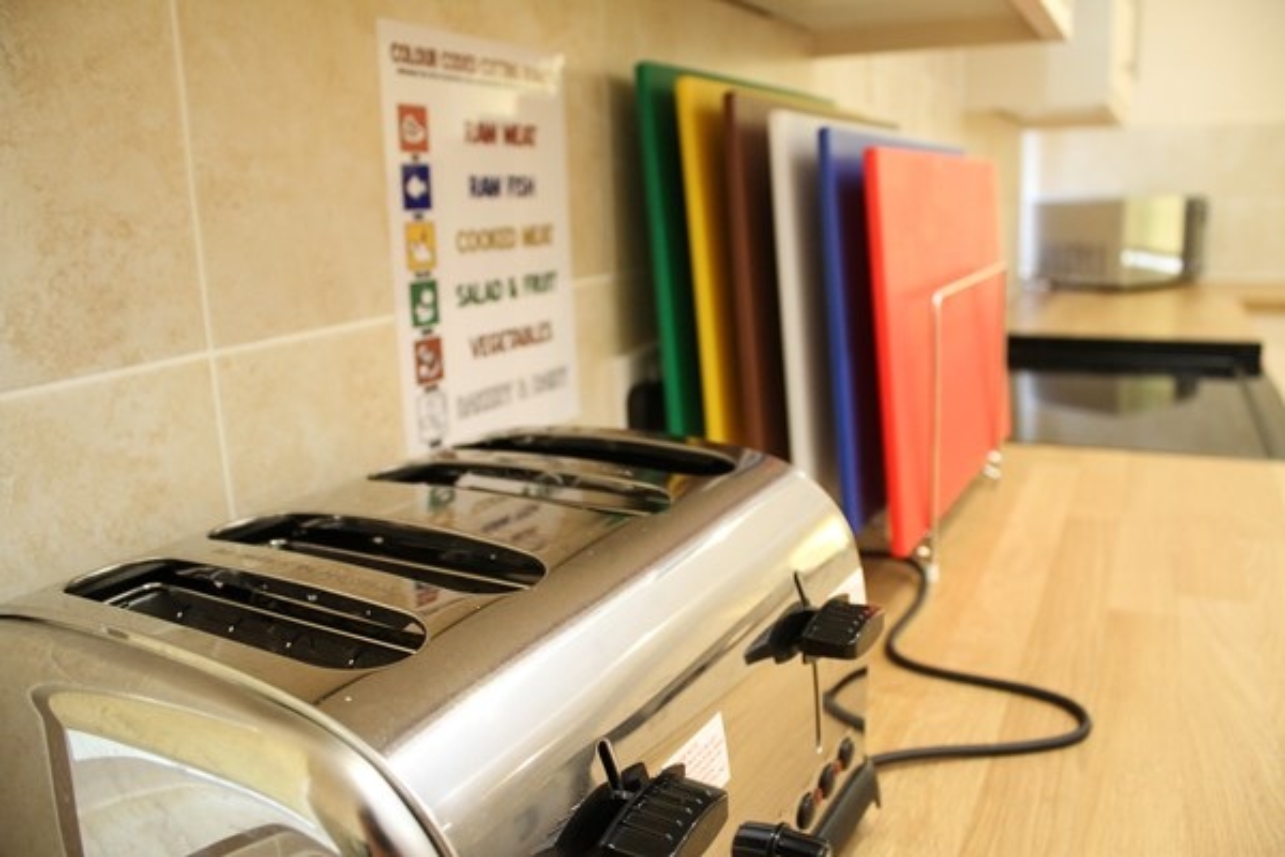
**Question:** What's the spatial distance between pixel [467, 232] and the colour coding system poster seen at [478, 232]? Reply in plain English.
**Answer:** Looks like 1.1 cm.

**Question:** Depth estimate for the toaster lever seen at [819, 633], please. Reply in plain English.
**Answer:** Around 71.9 cm.

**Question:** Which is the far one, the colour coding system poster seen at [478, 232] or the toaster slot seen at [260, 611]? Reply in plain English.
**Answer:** The colour coding system poster is more distant.

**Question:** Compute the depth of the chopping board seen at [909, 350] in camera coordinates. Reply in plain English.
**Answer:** Around 106.1 cm.

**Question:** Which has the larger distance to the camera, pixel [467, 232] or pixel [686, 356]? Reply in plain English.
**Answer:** Pixel [686, 356] is more distant.

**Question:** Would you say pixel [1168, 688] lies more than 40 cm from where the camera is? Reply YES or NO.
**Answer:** YES

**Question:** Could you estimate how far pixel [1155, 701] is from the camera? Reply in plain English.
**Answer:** Approximately 92.8 cm.

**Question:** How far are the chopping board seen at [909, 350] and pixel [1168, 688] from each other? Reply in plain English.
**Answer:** Just about 27.7 cm.

